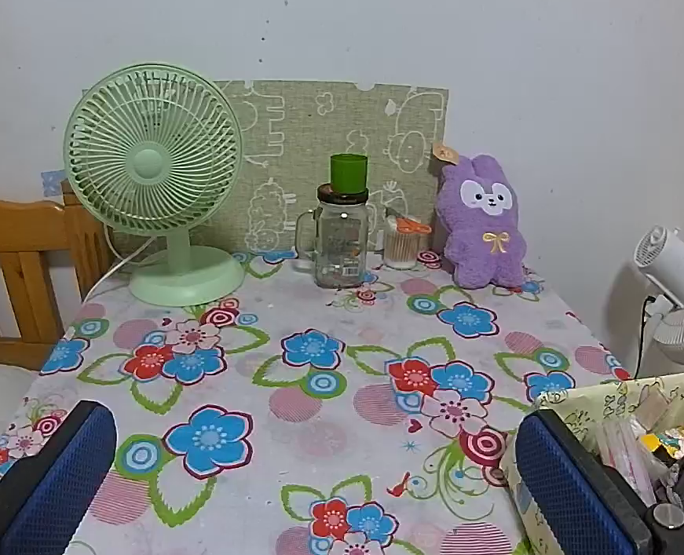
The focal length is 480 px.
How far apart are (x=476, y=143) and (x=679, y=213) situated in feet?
1.807

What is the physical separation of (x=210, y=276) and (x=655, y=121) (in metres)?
0.888

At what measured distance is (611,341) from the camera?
1.014m

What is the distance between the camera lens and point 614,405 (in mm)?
353

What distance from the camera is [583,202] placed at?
0.848m

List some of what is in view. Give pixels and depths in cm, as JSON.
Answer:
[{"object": "green desk fan", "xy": [159, 182], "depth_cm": 51.2}, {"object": "small orange-lidded jar", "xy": [403, 245], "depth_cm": 75.2}, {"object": "purple plush rabbit", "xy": [483, 224], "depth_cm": 70.9}]

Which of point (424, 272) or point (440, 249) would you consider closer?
point (424, 272)

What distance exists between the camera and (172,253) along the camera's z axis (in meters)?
0.661

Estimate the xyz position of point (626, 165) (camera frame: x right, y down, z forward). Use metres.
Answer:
(0.568, -0.218, 0.824)

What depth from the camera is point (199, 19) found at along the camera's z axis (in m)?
0.634

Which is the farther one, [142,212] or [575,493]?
[142,212]

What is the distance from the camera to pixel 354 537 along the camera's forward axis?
0.333 meters

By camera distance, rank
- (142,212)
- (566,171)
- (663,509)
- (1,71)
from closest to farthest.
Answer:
(663,509) < (142,212) < (1,71) < (566,171)

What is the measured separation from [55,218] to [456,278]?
65.5 cm

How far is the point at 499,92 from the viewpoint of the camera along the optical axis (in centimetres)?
74.0

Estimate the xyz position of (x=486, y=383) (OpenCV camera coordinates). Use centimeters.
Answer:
(16.0, 11.7, 51.0)

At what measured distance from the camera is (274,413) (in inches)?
17.97

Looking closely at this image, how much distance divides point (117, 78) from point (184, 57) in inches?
9.00
